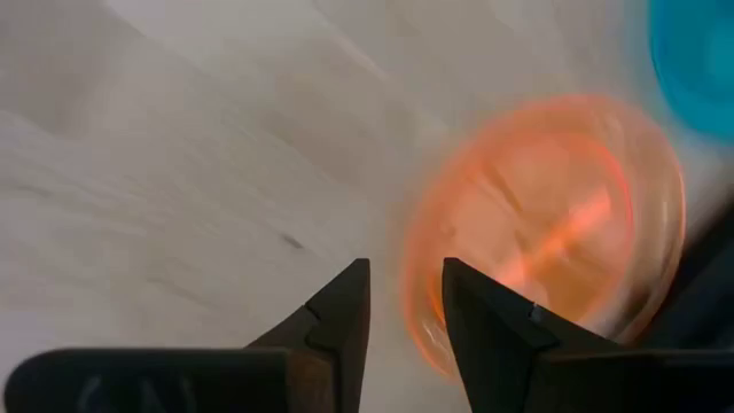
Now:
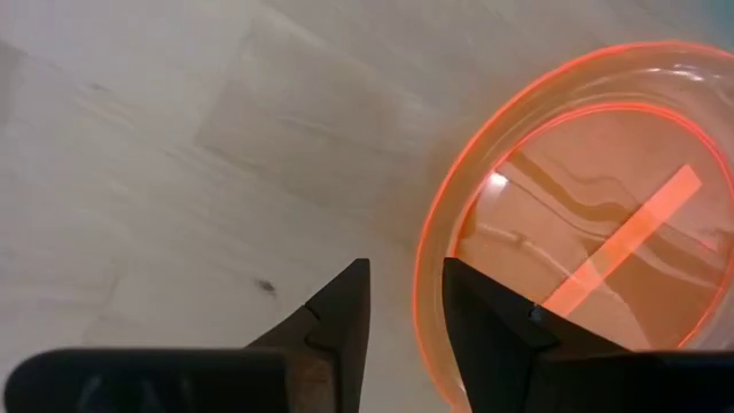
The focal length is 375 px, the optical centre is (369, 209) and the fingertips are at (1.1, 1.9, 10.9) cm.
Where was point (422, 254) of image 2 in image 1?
[415, 235]
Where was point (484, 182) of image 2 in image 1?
[465, 186]
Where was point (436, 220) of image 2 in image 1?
[428, 210]
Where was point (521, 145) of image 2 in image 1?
[494, 160]
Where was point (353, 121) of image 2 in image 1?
[383, 126]
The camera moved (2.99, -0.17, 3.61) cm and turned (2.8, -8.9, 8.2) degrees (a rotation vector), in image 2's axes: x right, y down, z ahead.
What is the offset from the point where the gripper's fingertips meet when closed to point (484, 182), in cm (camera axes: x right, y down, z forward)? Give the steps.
Same point in image 1: (465, 186)
Lens distortion: small
Corrected for the turn = (465, 186) rotated by (-2.8, 8.9, -8.2) degrees = (526, 185)
Parallax in x = 526 - 484 = 42 px
Pixels from centre = 526 - 369 = 157 px
Depth = (focal length * move right - pixels from centre * move ahead) / parallax = (375 * 2.99 - 157 * 3.61) / 42 = (1121.25 - 566.77) / 42 = 554.48 / 42 = 13.2 cm
Right of the camera = (x - centre x) * depth / focal length = (484 - 369) * 13.2 / 375 = 4.0 cm
Down from the camera = (y - centre y) * depth / focal length = (182 - 209) * 13.2 / 375 = -1.0 cm
Offset = (right, down, depth) - fingertips = (4.0, -1.0, 13.2) - (1.1, 1.9, 10.9) = (2.9, -2.9, 2.3) cm
Between the fingers? no
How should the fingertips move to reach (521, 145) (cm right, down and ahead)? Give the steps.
Same point in image 1: (494, 160)
Lens distortion: small
Corrected for the turn = (494, 160) rotated by (-2.8, 8.9, -8.2) degrees = (554, 153)
Parallax in x = 554 - 521 = 33 px
Pixels from centre = 554 - 369 = 185 px
Depth = (focal length * move right - pixels from centre * move ahead) / parallax = (375 * 2.99 - 185 * 3.61) / 33 = (1121.25 - 667.85) / 33 = 453.4 / 33 = 13.7 cm
Right of the camera = (x - centre x) * depth / focal length = (521 - 369) * 13.7 / 375 = 5.6 cm
Down from the camera = (y - centre y) * depth / focal length = (145 - 209) * 13.7 / 375 = -2.3 cm
Offset = (right, down, depth) - fingertips = (5.6, -2.3, 13.7) - (1.1, 1.9, 10.9) = (4.5, -4.2, 2.8) cm
Between the fingers? no
